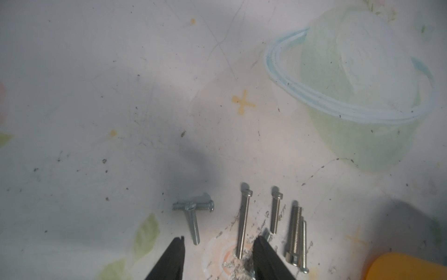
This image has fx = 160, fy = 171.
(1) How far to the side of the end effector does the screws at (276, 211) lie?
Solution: Right by 5.4 centimetres
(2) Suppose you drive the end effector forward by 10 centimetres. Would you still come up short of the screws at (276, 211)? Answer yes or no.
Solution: No
